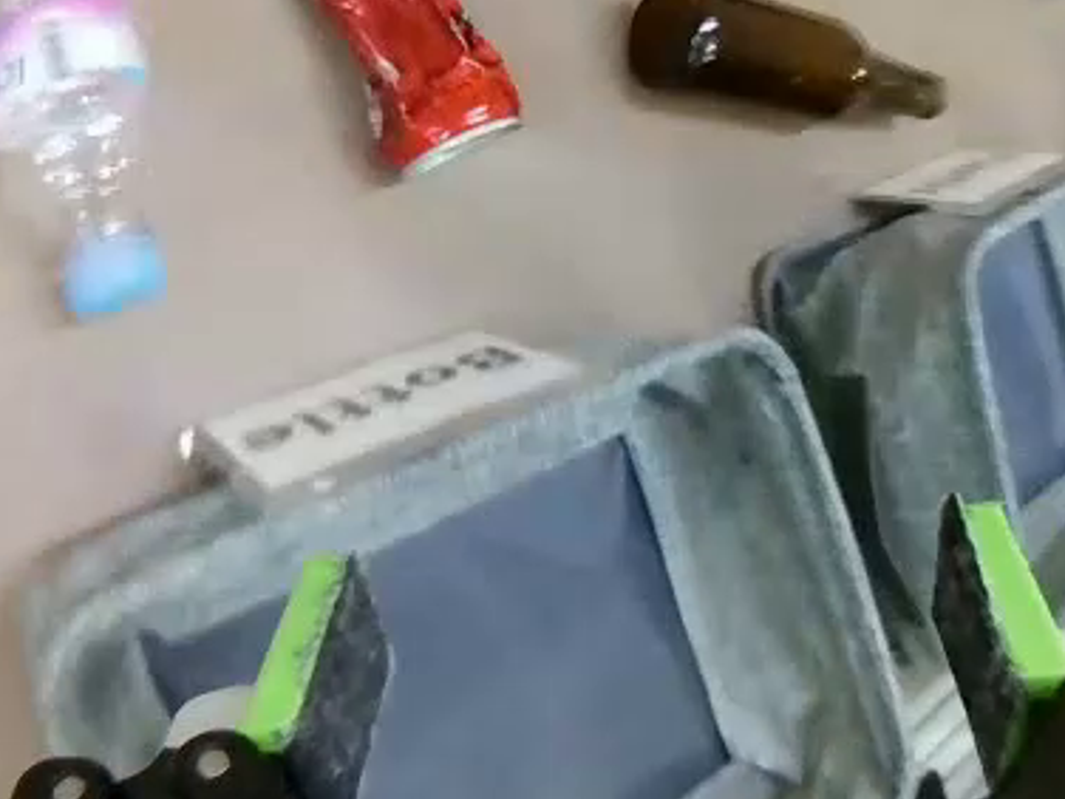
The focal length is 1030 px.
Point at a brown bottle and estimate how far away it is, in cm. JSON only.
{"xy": [698, 38], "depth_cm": 42.9}
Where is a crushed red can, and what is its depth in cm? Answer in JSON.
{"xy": [440, 89], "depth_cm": 35.7}
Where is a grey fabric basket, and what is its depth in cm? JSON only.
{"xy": [712, 420], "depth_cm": 41.7}
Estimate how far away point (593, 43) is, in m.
0.46
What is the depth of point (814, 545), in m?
0.39
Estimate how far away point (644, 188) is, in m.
0.46
